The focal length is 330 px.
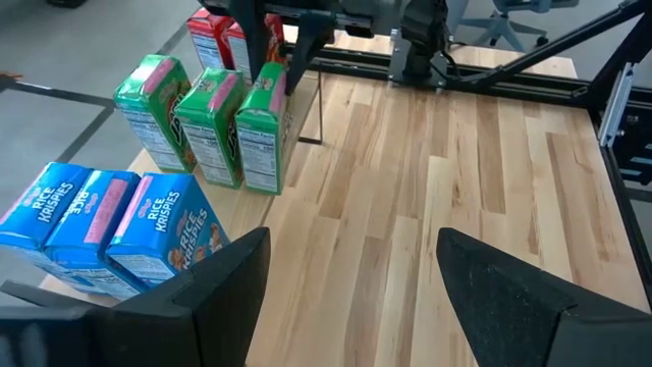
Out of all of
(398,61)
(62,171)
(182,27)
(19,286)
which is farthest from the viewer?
(182,27)

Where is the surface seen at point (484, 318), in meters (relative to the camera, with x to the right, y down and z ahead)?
(0.038, 0.032, 0.080)

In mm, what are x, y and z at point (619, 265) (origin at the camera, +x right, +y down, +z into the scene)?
(441, 120, 493)

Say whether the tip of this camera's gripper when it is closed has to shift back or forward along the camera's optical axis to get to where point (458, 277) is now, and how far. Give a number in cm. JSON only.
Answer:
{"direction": "back", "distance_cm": 1.8}

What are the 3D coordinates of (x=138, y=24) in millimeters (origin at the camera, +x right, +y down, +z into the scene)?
(-1487, -1263, 2557)

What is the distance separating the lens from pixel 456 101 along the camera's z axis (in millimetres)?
715

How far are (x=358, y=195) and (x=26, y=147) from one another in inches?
83.67

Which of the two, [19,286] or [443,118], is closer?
[19,286]

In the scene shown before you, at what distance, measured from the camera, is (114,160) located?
1744 millimetres

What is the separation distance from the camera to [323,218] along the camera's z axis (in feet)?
1.799

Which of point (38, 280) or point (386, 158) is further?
point (38, 280)

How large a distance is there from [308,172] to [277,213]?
3.88 inches

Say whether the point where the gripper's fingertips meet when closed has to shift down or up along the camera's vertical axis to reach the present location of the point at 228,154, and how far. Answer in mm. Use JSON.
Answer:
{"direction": "up", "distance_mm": 54}

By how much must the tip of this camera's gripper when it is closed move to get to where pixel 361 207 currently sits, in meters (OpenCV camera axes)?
(0.046, 0.017, 0.451)

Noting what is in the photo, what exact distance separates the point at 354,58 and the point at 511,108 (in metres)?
0.369

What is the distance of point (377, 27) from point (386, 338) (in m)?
0.379

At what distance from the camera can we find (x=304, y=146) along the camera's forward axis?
2.109ft

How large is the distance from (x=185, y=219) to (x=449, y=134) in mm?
549

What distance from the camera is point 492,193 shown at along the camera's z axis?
0.574 meters

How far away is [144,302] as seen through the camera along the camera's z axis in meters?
0.060

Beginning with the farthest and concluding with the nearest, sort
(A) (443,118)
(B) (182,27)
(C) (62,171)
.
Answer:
(B) (182,27)
(A) (443,118)
(C) (62,171)

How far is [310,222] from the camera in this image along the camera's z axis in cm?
54.5

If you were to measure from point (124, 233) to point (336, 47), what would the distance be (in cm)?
73.0

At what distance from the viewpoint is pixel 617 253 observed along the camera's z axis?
0.504 meters

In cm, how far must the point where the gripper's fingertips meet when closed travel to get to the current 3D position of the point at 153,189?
20.3

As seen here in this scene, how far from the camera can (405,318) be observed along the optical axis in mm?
455
